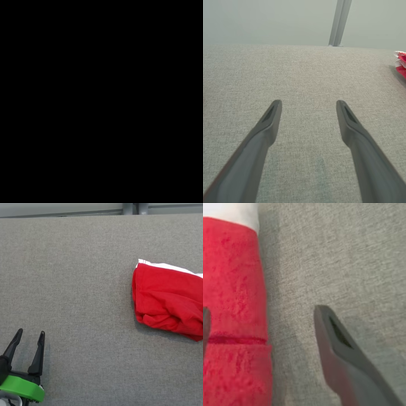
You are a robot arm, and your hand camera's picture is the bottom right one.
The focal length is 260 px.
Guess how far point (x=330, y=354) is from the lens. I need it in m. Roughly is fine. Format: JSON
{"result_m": 0.09}

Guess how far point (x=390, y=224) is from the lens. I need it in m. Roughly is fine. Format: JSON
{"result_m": 0.13}

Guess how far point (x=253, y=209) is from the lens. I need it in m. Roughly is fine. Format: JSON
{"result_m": 0.15}

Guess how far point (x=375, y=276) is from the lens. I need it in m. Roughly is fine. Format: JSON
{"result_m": 0.13}

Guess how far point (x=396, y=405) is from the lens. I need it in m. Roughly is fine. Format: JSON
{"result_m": 0.07}

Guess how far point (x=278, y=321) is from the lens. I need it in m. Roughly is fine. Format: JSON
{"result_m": 0.14}

